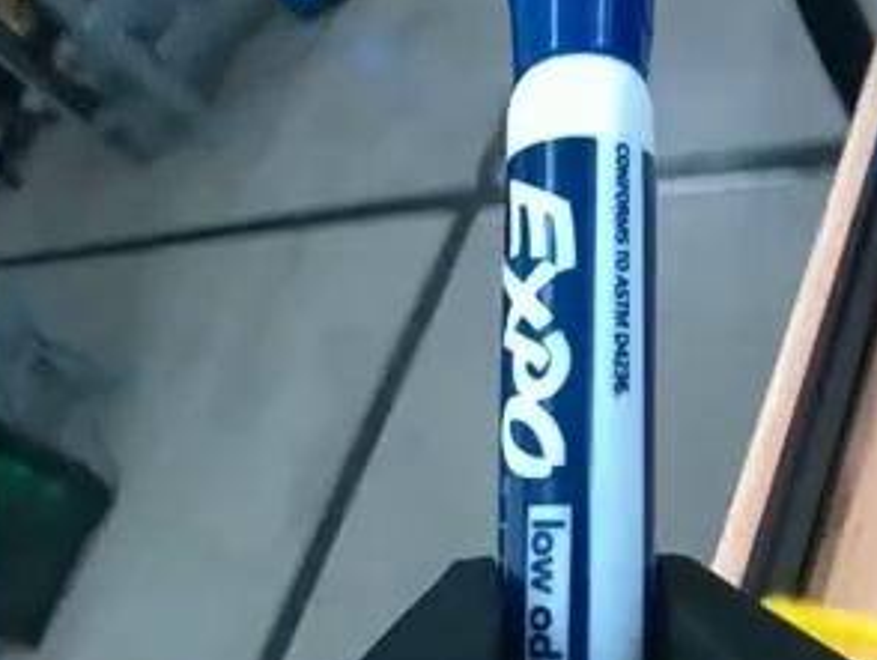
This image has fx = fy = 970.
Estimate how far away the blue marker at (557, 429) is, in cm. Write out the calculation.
Real size ~ 1.5 cm
Endpoints: (499, 428), (651, 431)
Size in pixels = sqrt((651 - 499)**2 + (431 - 428)**2) = 152 px
Distance from the camera = focal length * real size / size in pixels = 970 * 1.5 / 152 = 9.6 cm
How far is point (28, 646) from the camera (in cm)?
255.3
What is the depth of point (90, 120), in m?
3.776
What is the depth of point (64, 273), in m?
3.703
